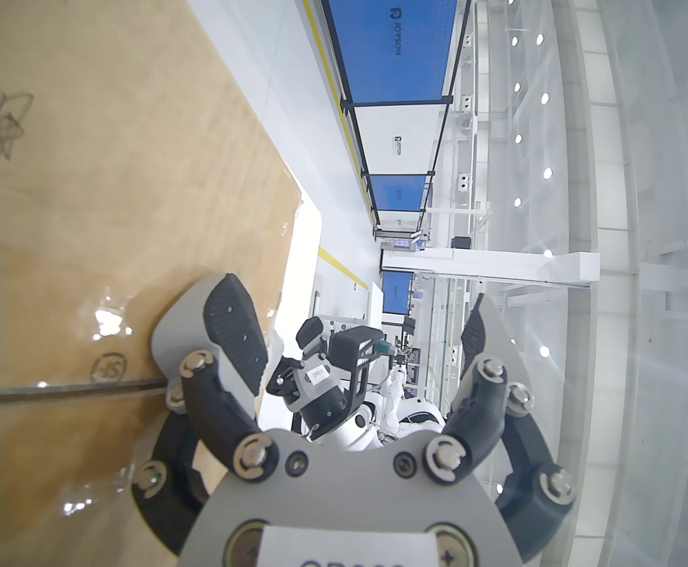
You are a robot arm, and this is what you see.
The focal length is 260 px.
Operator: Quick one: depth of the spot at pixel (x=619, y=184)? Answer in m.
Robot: 4.41
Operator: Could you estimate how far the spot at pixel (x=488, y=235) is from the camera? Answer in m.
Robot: 6.37
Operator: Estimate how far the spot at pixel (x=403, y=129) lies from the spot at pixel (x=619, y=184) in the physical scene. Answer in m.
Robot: 4.67
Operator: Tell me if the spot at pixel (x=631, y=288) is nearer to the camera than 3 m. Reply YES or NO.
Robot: NO
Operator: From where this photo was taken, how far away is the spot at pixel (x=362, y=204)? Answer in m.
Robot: 4.13
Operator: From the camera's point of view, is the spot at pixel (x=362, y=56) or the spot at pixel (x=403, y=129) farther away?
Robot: spot at pixel (x=403, y=129)
